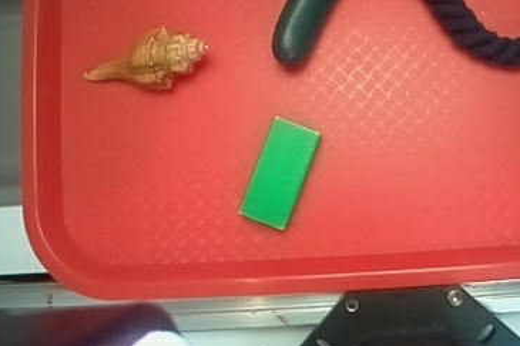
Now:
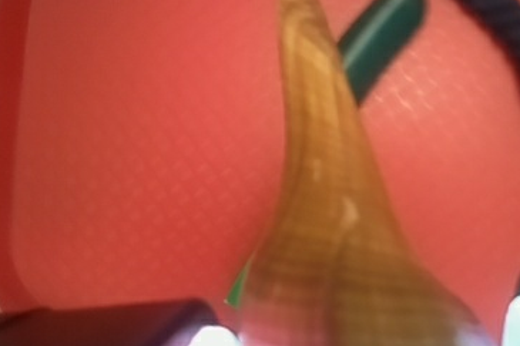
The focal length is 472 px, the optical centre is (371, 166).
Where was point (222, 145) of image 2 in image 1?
[216, 101]
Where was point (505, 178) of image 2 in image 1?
[433, 80]
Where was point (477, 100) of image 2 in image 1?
[399, 28]
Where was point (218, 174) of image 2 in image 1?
[217, 123]
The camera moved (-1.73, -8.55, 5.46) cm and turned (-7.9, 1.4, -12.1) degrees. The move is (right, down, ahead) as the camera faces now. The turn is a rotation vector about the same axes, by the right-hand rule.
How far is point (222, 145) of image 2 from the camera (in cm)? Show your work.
Same point in image 1: (216, 101)
Lens distortion: small
Without the rotation = (216, 101) rotated by (7.9, -1.4, 12.1) degrees = (223, -2)
Disparity in y = -2 - 145 = -147 px
Pixels from centre = -2 - 166 = -168 px
Depth = (focal length · move down - pixels from centre · move ahead) / disparity = (472 · (-8.55) - (-168) · 5.46) / (-147) = (-4035.6 - (-917.28)) / (-147) = -3118.32 / (-147) = 21.2 cm
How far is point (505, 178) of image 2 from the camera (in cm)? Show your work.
Same point in image 1: (433, 80)
Lens distortion: small
Without the rotation = (433, 80) rotated by (7.9, -1.4, 12.1) degrees = (447, 26)
Disparity in y = 26 - 178 = -152 px
Pixels from centre = 26 - 166 = -140 px
Depth = (focal length · move down - pixels from centre · move ahead) / disparity = (472 · (-8.55) - (-140) · 5.46) / (-152) = (-4035.6 - (-764.4)) / (-152) = -3271.2 / (-152) = 21.5 cm
